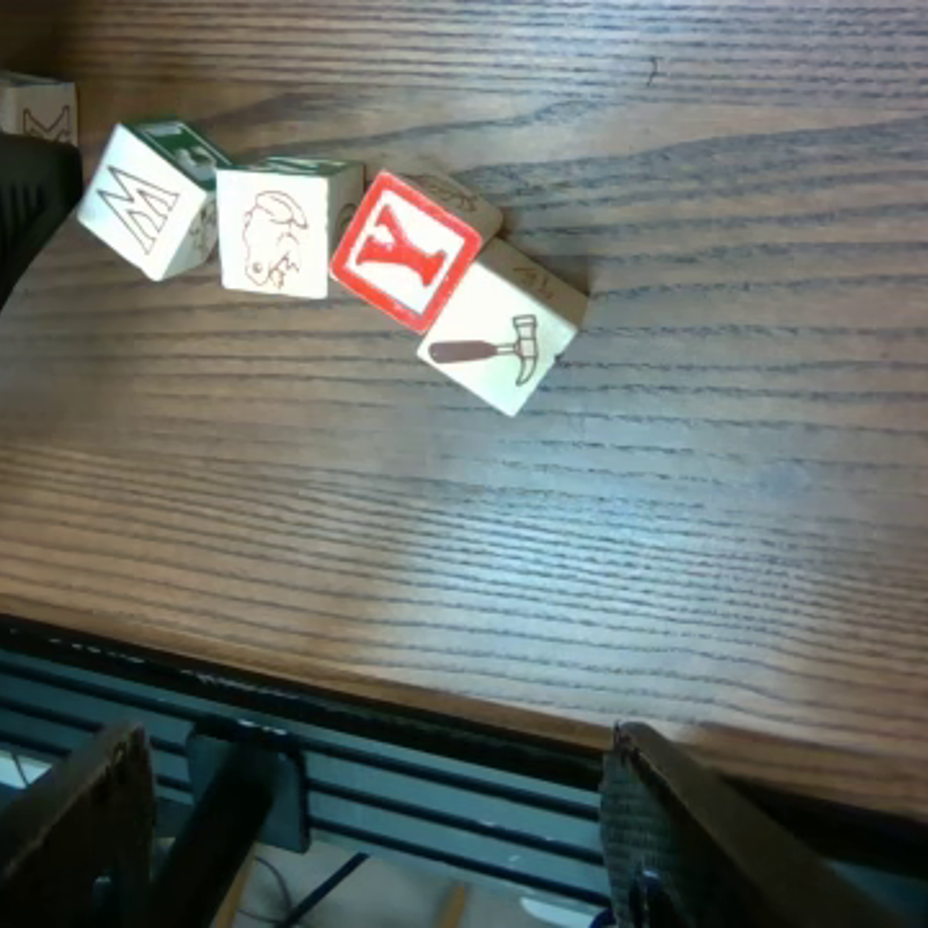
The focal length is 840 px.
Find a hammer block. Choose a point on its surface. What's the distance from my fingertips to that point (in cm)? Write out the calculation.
Where the fingertips would meet: pixel (372, 768), depth ≈ 9.5 cm
Hammer block: pixel (503, 331), depth ≈ 20.4 cm
Forward = object depth - fingertip depth = 20.4 - 9.5 = 10.9 cm
Right of the fingertips ≈ 3.2 cm
Down from the fingertips ≈ -6.6 cm
Straight-line distance = √(forward² + right² + down²) = √(10.9² + 3.2² + (-6.6)²) = 13.1 cm
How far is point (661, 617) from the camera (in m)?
0.258
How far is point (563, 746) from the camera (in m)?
0.289
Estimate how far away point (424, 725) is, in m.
0.298
